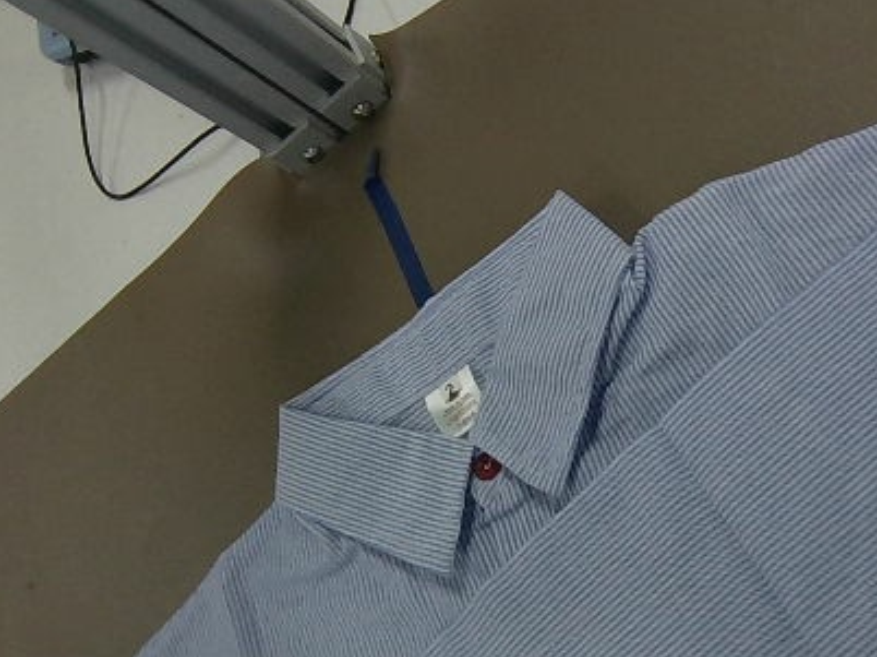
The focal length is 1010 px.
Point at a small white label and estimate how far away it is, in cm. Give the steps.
Position in the image: (450, 404)
Edge pixels: (434, 423), (478, 390)
Size in the image = √((478 − 434)² + (423 − 390)²) = 55 px
Physical size ≈ 2.4 cm
Depth = focal length × physical size / size in the image = 1010 × 2.4 / 55 = 44.1 cm
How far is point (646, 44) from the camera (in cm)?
41.6
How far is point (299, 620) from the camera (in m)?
0.438
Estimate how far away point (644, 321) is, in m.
0.384
